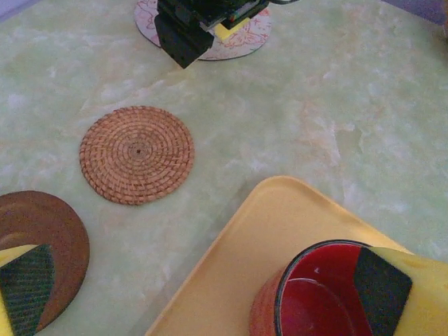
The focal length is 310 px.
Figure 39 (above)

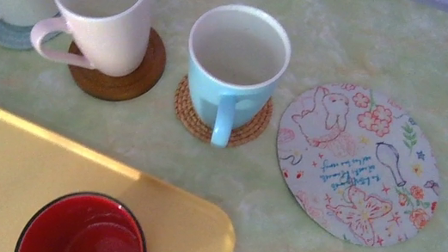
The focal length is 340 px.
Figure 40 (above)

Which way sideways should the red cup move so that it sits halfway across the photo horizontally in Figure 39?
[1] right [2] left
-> 2
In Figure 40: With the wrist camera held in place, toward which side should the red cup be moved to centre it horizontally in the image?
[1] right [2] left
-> 1
